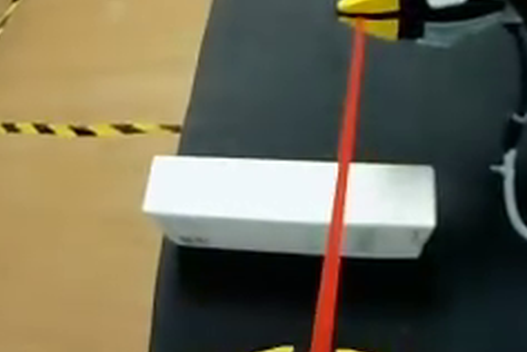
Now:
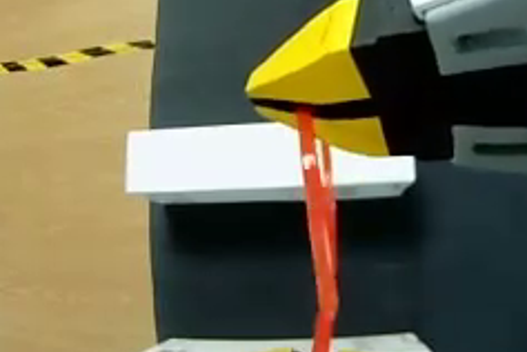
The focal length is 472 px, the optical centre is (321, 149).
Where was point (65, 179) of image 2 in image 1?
[77, 245]
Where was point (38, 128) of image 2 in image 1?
[58, 191]
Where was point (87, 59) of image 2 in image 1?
[116, 134]
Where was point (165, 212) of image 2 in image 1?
[176, 254]
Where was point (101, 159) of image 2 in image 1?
[113, 231]
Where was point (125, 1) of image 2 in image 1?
[160, 83]
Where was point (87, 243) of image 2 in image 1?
[89, 312]
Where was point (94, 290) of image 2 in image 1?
out of view
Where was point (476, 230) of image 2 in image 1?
[494, 298]
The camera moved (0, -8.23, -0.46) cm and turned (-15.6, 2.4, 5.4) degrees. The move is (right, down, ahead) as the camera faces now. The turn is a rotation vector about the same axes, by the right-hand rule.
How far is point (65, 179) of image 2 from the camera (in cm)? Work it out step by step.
Same point in image 1: (77, 245)
Lens distortion: too large to triangulate
Depth ≈ 135.9 cm
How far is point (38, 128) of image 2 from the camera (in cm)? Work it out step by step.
Same point in image 1: (58, 191)
Lens distortion: too large to triangulate
Depth ≈ 140.4 cm
